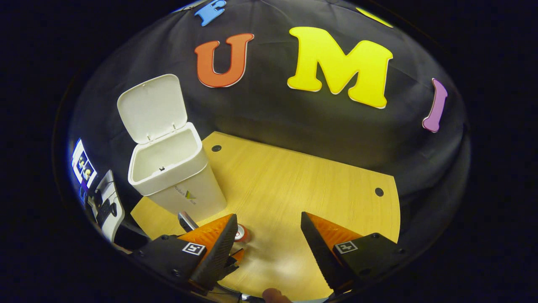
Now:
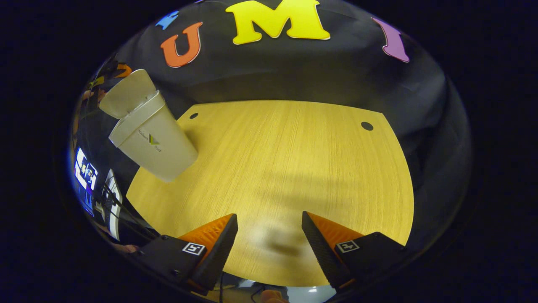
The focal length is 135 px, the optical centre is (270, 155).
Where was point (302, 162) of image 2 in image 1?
hidden
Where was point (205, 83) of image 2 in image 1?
[238, 117]
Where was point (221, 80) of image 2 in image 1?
[257, 120]
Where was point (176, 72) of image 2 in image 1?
[206, 91]
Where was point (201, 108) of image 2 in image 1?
[224, 140]
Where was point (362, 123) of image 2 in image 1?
[376, 187]
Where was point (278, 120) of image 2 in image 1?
[308, 179]
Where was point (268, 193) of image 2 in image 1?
[296, 251]
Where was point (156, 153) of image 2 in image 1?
[185, 204]
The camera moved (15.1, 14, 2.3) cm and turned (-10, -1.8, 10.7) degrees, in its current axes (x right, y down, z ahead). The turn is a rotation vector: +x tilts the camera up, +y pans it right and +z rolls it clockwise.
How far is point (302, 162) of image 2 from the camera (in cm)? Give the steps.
In image 1: hidden, so can't triangulate
Depth by eye ≈ 38.1 cm
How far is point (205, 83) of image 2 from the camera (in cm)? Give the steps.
In image 1: (238, 117)
Lens distortion: too large to triangulate
Depth by eye ≈ 53.5 cm
